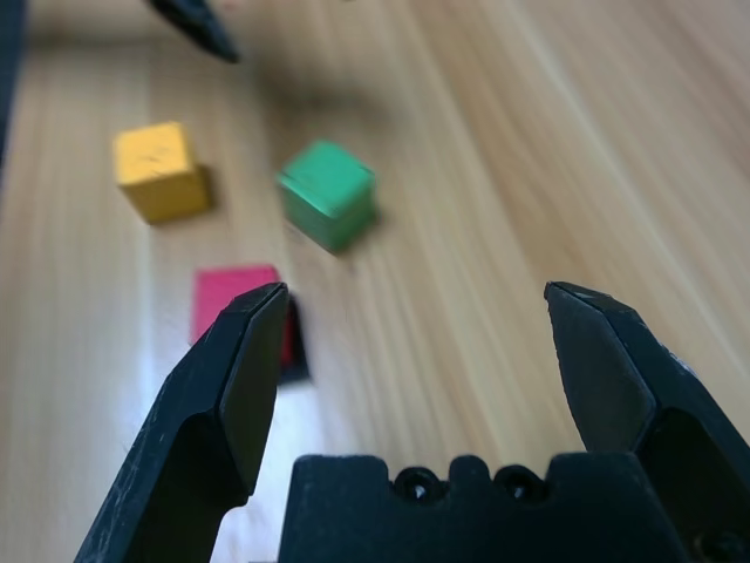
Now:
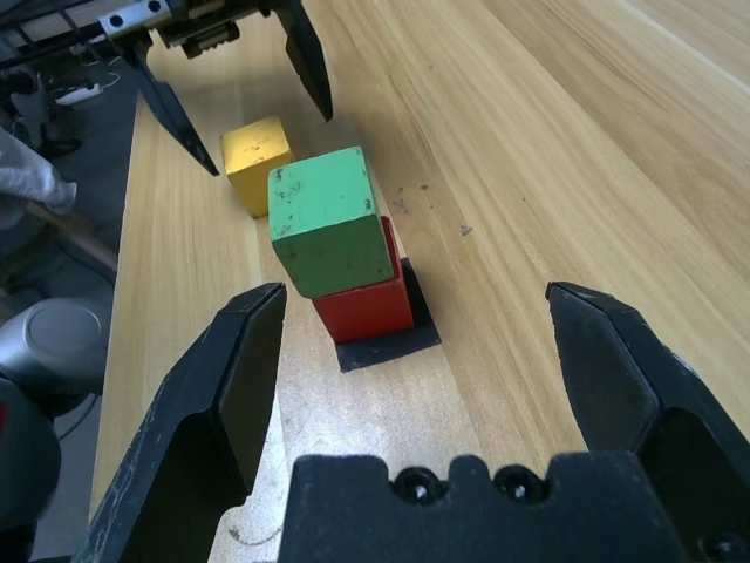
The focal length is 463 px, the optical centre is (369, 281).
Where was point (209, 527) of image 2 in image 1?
on the gripper
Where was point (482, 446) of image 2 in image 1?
hidden
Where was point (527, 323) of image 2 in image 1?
[388, 368]
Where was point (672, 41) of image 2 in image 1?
[565, 103]
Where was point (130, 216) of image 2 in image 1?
[10, 195]
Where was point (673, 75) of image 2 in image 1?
[558, 139]
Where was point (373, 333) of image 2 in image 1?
hidden
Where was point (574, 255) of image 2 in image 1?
[440, 307]
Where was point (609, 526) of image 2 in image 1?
on the gripper
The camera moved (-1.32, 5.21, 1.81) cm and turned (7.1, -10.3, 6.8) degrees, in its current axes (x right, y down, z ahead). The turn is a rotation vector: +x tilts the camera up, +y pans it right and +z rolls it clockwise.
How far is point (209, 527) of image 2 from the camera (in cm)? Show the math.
Match in image 1: it moves with the camera, so can't triangulate
Estimated depth ≈ 8.4 cm
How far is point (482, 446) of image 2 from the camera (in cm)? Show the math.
Match in image 1: hidden, so can't triangulate
Estimated depth ≈ 18.3 cm
